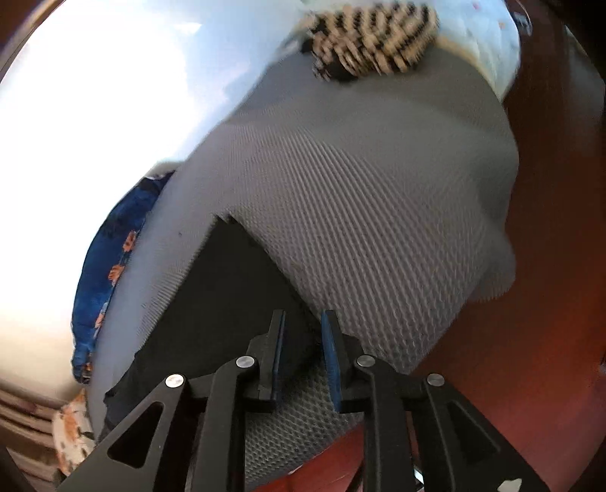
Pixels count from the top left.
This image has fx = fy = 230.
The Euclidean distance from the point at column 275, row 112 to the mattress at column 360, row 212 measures 309 millimetres.
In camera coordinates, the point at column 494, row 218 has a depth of 136 millimetres.
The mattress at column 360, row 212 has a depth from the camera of 196 millimetres.
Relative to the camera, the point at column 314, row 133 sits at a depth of 281 millimetres.
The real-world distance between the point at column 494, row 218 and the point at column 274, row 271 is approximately 193 millimetres.
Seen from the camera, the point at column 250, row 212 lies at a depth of 270 millimetres.
